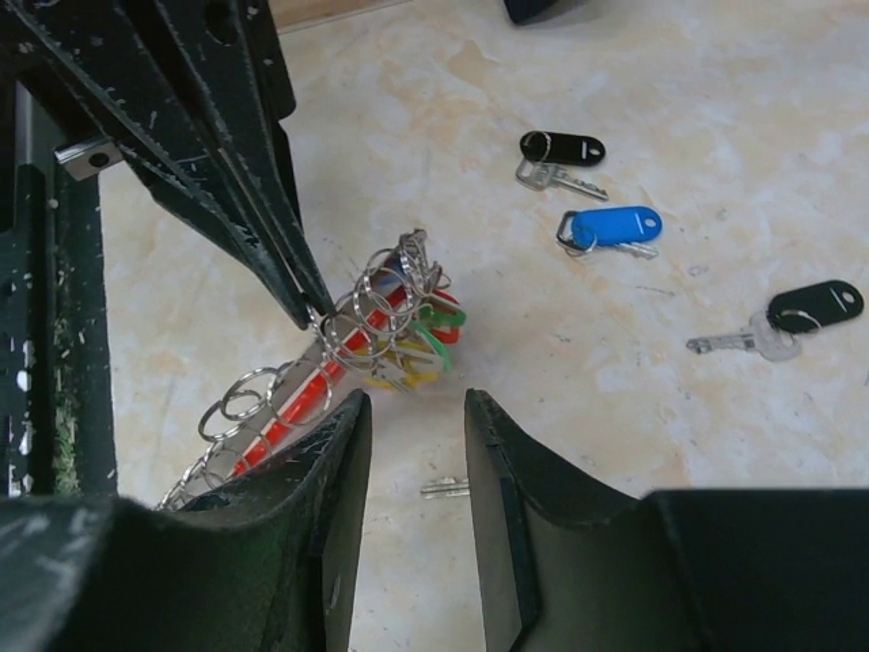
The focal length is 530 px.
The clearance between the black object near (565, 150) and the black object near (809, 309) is 11.6 centimetres.
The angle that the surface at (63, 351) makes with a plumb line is 82°.
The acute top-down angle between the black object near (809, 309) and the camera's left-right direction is 18°.
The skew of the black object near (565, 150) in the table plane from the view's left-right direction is 5°.
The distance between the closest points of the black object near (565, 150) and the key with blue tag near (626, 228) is 3.1 centimetres.
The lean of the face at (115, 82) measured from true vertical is 34°.
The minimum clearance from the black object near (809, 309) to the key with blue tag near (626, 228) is 5.9 centimetres.
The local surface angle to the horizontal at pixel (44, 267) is 84°.
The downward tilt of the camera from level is 68°.
